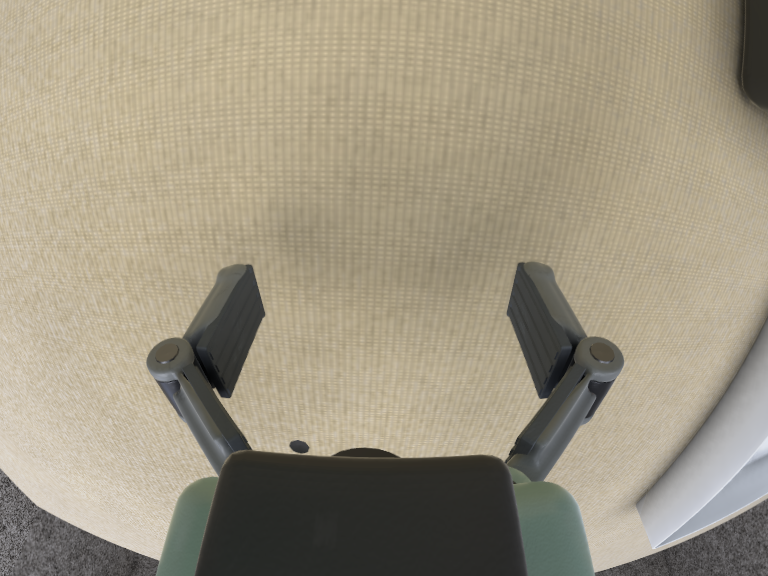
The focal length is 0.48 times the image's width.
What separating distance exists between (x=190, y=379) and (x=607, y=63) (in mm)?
197

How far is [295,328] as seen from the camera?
19.2cm

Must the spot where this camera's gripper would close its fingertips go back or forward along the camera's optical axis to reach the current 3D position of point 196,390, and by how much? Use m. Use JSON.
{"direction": "back", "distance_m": 0.053}

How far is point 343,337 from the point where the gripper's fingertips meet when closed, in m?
0.068

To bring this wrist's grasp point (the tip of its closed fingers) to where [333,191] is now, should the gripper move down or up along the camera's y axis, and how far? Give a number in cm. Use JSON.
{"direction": "up", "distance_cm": 4.2}

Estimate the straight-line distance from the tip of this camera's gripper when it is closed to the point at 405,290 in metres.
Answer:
0.044

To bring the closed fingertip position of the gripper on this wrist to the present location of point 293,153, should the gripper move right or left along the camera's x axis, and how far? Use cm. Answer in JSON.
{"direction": "left", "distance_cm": 3.9}

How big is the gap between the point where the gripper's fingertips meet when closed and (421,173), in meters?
0.053

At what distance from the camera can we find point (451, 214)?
6.29 inches

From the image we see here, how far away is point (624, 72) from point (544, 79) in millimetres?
43

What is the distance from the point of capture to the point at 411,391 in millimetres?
215

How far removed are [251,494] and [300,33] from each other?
0.501ft

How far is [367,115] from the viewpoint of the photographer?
138 millimetres

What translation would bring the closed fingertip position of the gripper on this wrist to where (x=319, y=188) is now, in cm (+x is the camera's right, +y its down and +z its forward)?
(-2.8, -4.3, 1.8)

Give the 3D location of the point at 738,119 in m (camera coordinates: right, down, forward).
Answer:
(0.199, -0.094, 0.122)

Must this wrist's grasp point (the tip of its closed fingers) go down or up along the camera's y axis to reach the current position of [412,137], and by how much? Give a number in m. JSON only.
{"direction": "up", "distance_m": 0.062}

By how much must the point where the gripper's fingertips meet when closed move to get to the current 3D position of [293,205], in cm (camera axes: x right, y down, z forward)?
(-4.1, -3.7, 2.2)

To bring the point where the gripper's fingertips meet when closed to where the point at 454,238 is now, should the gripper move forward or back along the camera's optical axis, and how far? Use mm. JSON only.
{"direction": "forward", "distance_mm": 29}

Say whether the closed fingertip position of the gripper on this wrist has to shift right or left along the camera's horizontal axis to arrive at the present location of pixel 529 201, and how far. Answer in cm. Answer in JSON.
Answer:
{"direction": "right", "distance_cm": 6.6}

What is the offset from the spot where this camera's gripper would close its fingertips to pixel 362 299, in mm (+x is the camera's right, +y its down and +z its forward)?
(-11, 6, 46)
